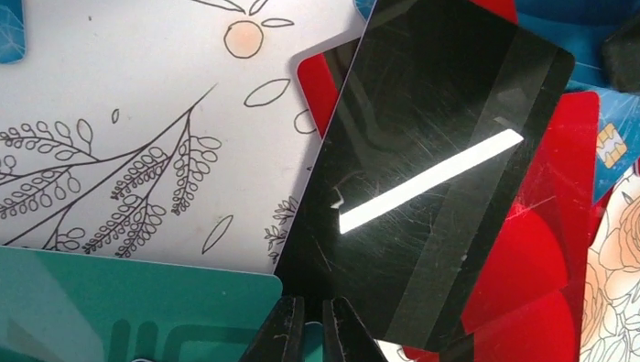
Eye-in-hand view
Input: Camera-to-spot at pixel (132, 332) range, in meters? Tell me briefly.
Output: Depth: 0.086 m.
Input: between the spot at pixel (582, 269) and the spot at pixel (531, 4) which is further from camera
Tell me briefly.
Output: The spot at pixel (582, 269) is further.
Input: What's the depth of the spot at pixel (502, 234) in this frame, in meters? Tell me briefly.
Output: Close to 0.107 m.
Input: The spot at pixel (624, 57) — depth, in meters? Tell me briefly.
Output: About 0.099 m.
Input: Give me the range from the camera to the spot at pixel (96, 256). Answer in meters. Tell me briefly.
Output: About 0.082 m.
